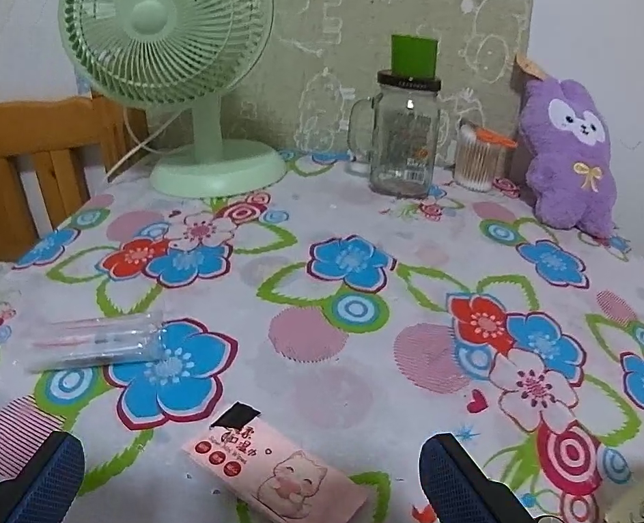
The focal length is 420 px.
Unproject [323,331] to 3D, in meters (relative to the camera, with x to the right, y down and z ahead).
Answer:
(0.001, 0.047, 0.284)

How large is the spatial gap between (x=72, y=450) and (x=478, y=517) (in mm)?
104

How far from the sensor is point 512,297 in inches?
13.20

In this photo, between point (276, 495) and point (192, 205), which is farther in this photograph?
point (192, 205)

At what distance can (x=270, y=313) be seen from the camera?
11.71 inches

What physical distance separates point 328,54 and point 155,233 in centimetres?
34.8

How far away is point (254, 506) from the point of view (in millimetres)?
171

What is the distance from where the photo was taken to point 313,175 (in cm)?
52.9

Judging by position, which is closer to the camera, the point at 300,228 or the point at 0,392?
the point at 0,392

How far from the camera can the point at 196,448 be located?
19.3cm

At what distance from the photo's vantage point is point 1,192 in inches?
25.55

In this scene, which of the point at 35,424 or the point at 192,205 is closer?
the point at 35,424

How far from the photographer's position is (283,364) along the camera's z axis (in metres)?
0.26

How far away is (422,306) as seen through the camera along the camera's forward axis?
12.38 inches

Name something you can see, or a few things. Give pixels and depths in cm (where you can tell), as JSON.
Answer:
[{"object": "cotton-swab tub", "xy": [480, 159], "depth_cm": 50.9}, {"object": "clear plastic packet", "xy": [96, 339]}, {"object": "green desk fan", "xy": [172, 41], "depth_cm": 33.2}, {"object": "flowered tablecloth", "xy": [323, 329], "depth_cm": 28.6}, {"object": "green lid", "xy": [414, 57], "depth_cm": 41.2}, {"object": "purple plush rabbit", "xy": [574, 159], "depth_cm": 44.3}]

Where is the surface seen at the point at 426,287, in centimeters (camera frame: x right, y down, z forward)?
(8.5, 2.0, 33.4)

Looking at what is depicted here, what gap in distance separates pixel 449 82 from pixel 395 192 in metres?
0.21

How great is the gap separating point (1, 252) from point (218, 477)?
860mm
